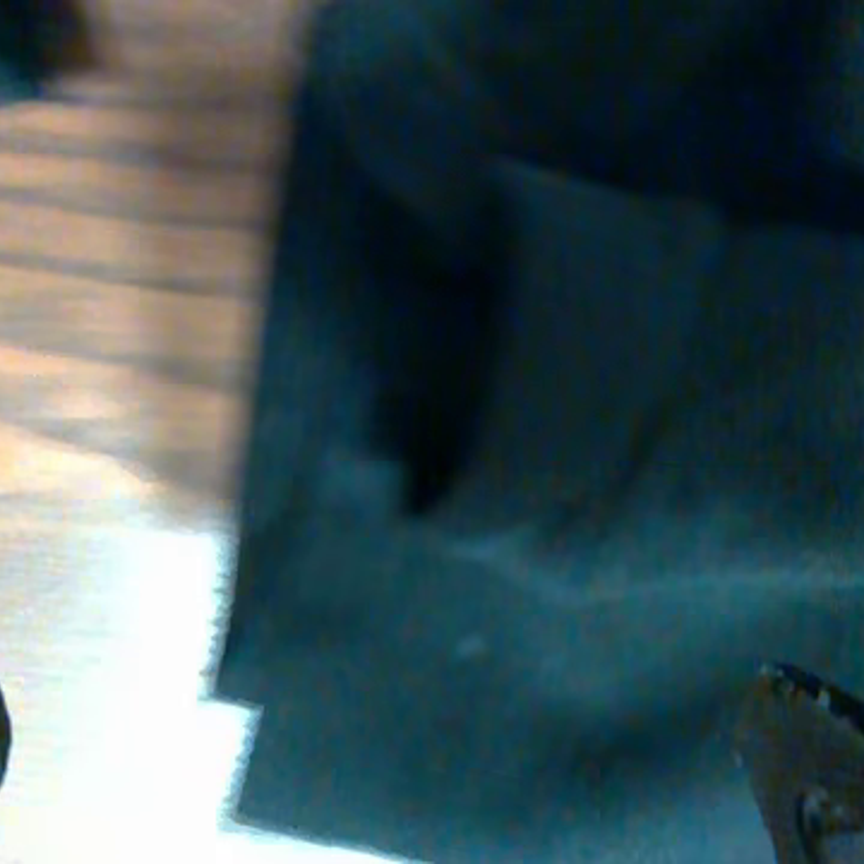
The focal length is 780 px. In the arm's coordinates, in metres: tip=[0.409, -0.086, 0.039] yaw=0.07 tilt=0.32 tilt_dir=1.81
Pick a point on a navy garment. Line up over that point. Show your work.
Navy garment: at (682, 447)
Going straight down, the gripper lands at: (385, 580)
Offset right in the image ≈ 0.052 m
Offset up in the image ≈ 0.026 m
Image right, in the arm's axes = (cos(yaw), sin(yaw)) = (cos(0.07), sin(0.07)) = (0.998, 0.070)
Image up, in the arm's axes = (-sin(yaw), cos(yaw)) = (-0.070, 0.998)
Move = offset right × image right + offset up × image up = 0.052 × (0.998, 0.070) + 0.026 × (-0.070, 0.998) = (0.050, 0.030) m
New position = tip + move = (0.409, -0.086) + (0.050, 0.030) = (0.459, -0.056) m
Distance to move = √(0.050² + 0.030²) = 0.058 m
Already lined up (within 0.02 m)? 0.058 ≥ 0.02, so no
